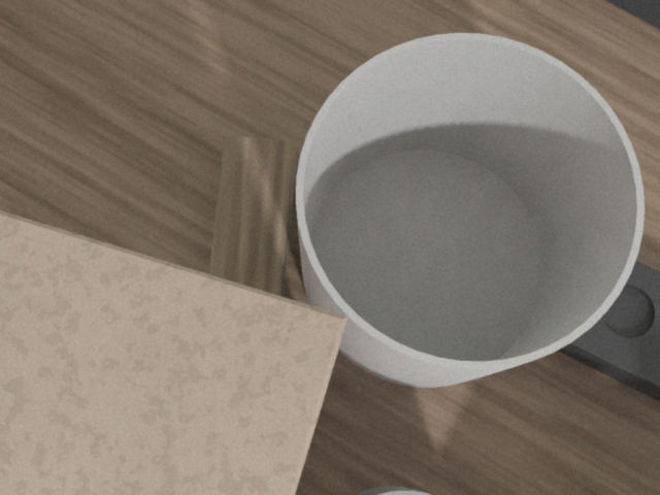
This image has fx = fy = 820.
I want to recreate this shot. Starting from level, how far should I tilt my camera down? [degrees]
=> 77°
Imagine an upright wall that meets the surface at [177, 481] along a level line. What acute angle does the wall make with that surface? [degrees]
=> 90°
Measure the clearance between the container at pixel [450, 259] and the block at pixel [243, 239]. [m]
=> 0.007 metres
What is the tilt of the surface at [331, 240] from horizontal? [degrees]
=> 0°
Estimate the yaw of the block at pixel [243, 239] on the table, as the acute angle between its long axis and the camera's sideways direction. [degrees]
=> 86°
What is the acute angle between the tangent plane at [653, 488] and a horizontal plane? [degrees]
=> 0°
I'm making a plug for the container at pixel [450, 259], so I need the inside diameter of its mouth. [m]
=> 0.115 metres
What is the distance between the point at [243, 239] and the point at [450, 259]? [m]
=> 0.101 metres
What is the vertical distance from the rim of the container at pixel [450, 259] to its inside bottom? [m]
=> 0.117 metres
